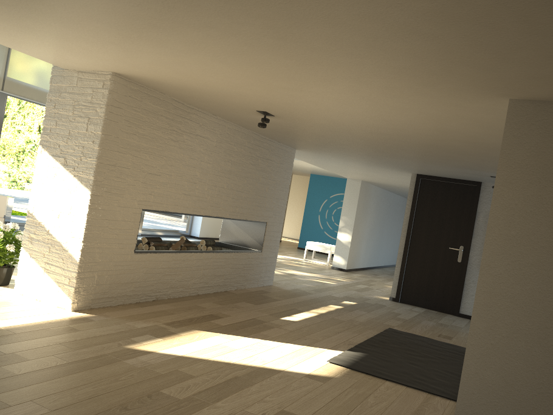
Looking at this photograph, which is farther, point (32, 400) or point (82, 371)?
point (82, 371)

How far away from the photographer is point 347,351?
4.55m

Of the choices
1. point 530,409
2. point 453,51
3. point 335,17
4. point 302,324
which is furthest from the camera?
point 302,324

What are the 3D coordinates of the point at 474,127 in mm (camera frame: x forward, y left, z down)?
(4102, -1492, -601)

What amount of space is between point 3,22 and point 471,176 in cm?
592

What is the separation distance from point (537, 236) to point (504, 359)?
2.32 feet

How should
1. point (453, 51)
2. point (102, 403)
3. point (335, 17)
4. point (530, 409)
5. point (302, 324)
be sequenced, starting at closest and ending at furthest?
1. point (335, 17)
2. point (453, 51)
3. point (102, 403)
4. point (530, 409)
5. point (302, 324)

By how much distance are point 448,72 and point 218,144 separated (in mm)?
3375

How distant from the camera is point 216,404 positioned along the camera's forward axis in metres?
2.92

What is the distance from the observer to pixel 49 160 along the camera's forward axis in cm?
451

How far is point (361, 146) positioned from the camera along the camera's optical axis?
6.15m

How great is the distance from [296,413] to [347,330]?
100 inches

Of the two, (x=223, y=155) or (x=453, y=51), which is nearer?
(x=453, y=51)

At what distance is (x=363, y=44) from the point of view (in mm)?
2596

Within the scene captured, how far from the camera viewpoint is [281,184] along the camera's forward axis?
741cm

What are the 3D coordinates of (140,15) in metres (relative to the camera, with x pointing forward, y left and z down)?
(2.71, 0.69, -0.97)

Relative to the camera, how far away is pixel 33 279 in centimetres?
450

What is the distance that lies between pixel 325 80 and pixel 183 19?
1082 mm

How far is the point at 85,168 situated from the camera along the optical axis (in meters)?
4.33

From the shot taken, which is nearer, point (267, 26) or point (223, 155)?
point (267, 26)

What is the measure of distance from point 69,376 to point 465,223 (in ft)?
20.6

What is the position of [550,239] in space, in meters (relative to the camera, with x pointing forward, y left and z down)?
(2.98, -1.50, 0.18)

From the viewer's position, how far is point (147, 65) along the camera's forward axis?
3.85 meters
